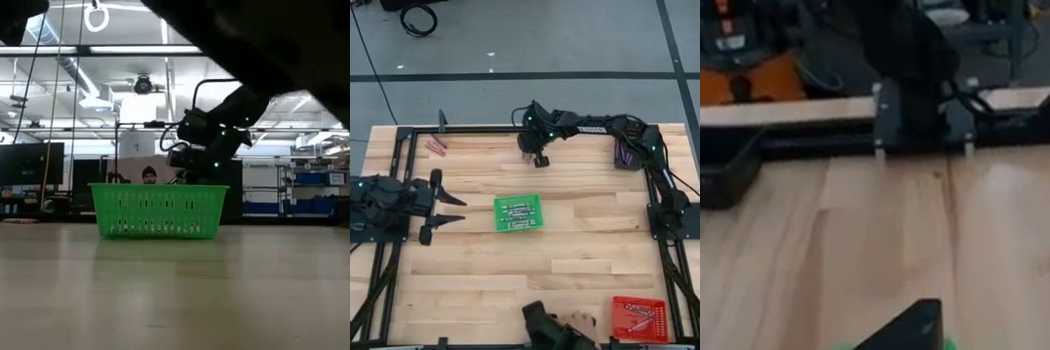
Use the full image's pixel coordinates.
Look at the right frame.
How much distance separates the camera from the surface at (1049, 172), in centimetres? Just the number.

66.8

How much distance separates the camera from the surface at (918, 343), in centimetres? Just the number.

8.2

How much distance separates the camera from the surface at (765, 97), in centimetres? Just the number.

247.6

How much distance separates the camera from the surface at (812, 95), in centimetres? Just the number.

280.8

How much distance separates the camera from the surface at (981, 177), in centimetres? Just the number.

67.3

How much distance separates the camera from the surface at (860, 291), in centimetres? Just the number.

52.9

